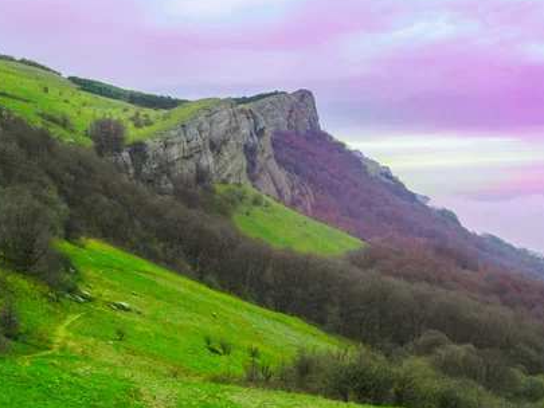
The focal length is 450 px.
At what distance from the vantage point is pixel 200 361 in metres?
35.6

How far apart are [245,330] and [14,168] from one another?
44.1 m

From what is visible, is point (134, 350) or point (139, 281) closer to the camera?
point (134, 350)

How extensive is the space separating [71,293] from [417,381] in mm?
29513

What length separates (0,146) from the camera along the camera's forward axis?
73434 millimetres

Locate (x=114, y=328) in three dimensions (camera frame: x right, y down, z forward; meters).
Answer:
(-12.44, 9.94, 36.23)

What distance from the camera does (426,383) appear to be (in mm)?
31957

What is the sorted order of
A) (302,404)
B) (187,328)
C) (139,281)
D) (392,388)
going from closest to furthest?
(302,404)
(392,388)
(187,328)
(139,281)

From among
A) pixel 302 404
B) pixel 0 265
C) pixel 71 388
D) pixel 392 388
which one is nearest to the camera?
pixel 71 388

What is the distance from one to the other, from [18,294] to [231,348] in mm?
19381

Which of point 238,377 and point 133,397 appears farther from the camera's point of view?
point 238,377

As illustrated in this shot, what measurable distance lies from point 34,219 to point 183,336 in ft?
54.2

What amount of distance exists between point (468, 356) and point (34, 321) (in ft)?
200

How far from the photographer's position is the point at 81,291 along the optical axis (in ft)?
134

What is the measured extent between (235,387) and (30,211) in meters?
25.9

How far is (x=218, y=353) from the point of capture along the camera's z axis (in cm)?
4128

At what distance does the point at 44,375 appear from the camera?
811 inches

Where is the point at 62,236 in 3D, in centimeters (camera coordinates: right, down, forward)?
(-2554, 414, 5676)

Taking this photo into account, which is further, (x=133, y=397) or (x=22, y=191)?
(x=22, y=191)

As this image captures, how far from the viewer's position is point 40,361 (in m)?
23.8

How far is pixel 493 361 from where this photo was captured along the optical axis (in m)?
71.3

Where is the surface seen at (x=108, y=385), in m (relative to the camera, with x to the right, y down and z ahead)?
(-7.68, 8.60, 21.33)

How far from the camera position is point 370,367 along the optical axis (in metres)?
31.0
